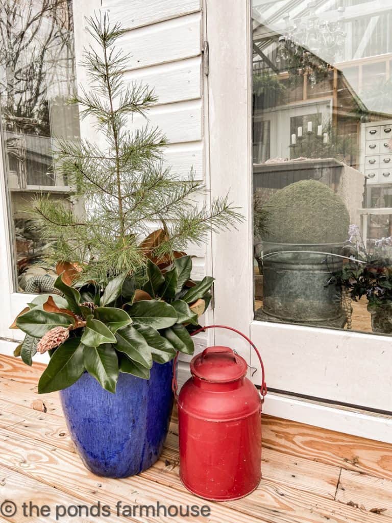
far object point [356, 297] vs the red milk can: point [356, 297]
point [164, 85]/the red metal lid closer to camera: the red metal lid
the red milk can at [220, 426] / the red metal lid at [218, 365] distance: 0.16 metres
